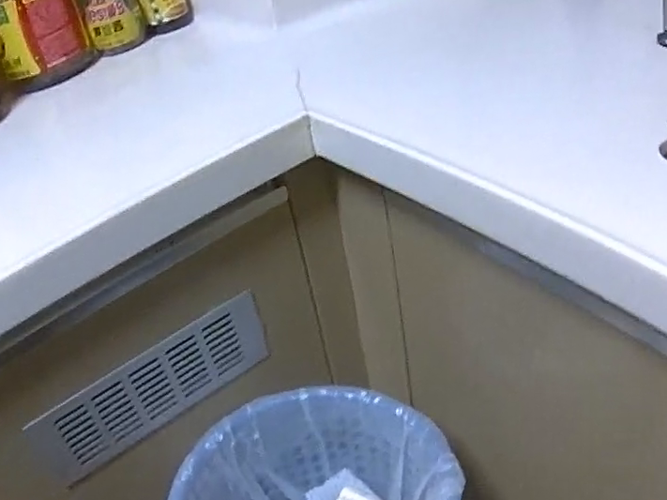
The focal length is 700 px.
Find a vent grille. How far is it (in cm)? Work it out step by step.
Position in the image: (182, 371)
Edge pixels: (38, 461), (260, 322)
Span in pixels = √((260 - 38)² + (461 - 322)²) = 262 px
Actual span ≈ 23.3 cm
Depth = focal length · actual span / span in pixels = 700 · 23.3 / 262 = 62.3 cm
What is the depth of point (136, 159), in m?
0.541
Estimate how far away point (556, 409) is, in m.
0.492
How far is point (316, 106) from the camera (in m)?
0.538
